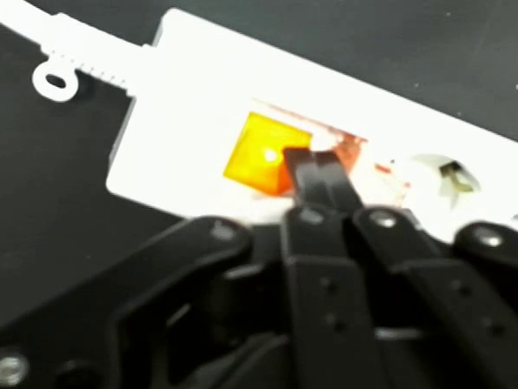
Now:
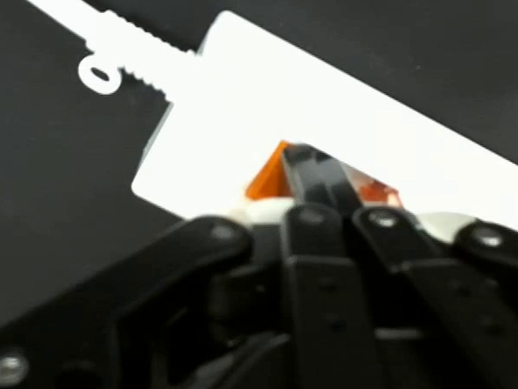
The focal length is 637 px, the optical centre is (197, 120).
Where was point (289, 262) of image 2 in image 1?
on the gripper
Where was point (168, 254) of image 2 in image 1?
on the gripper
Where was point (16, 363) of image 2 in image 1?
on the gripper
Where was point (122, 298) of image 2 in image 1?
on the gripper
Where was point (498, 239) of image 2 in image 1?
on the gripper
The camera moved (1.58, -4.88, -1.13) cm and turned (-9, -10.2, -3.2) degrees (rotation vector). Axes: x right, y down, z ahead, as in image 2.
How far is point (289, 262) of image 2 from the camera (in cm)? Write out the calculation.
Same point in image 1: it moves with the camera, so can't triangulate
Estimated depth ≈ 10.5 cm
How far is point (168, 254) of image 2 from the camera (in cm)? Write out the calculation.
Same point in image 1: it moves with the camera, so can't triangulate
Estimated depth ≈ 11.3 cm
